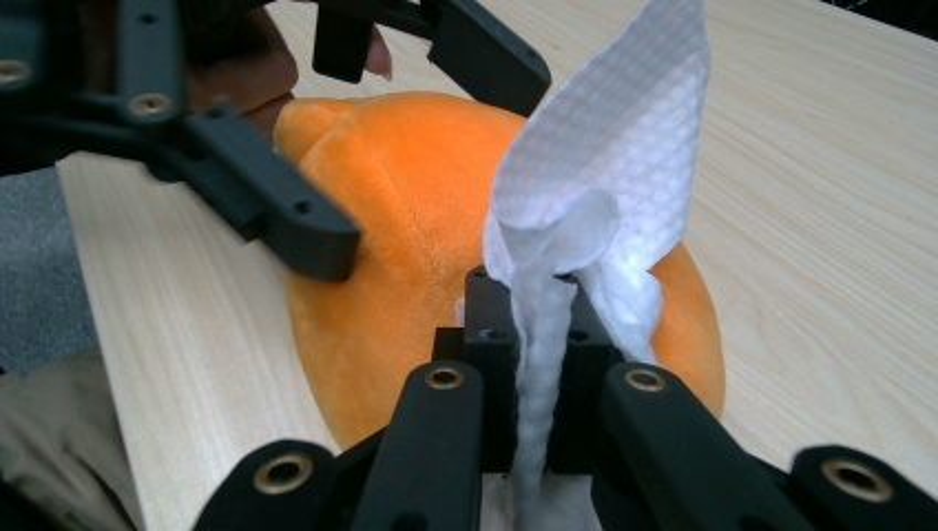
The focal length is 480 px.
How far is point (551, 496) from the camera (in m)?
0.08
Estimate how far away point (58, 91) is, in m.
0.10
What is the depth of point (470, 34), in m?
0.14
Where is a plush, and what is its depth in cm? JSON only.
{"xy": [399, 153], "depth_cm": 11.4}
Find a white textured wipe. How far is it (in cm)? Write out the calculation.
Position in the image: (591, 195)
Edge pixels: (485, 238), (647, 272)
Apparent span = sqrt((647 - 485)^2 + (272 - 238)^2) = 166 px
Actual span ≈ 3.4 cm
Depth = focal length * actual span / apparent span = 480 * 3.4 / 166 = 9.8 cm
